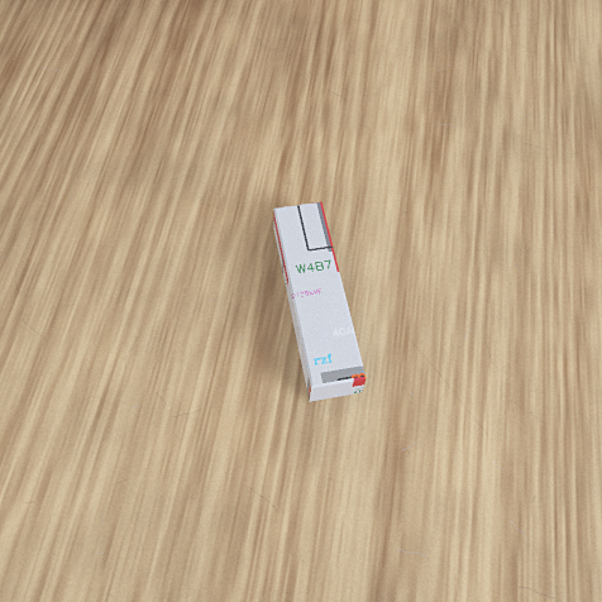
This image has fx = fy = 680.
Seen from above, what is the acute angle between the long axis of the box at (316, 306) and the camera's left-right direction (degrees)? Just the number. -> 79
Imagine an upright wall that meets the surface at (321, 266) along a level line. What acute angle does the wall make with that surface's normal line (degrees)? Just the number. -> 0
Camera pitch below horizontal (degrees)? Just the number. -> 62
